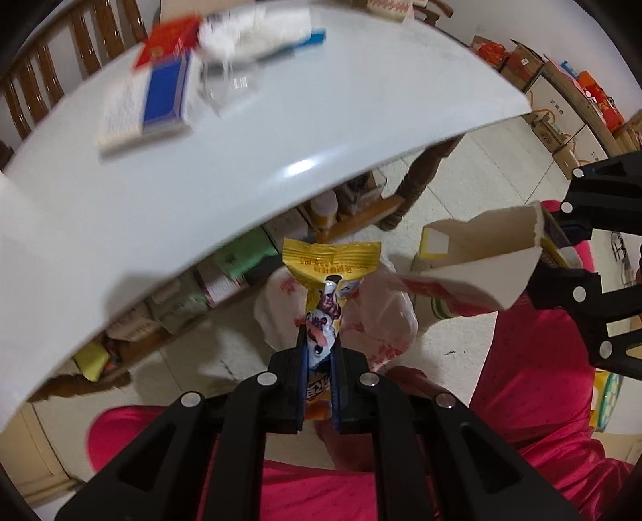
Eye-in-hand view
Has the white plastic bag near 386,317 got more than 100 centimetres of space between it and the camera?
No

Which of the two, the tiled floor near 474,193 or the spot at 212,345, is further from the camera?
The tiled floor near 474,193

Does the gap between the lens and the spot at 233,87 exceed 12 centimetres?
Yes

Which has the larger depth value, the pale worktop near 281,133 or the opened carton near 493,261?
The pale worktop

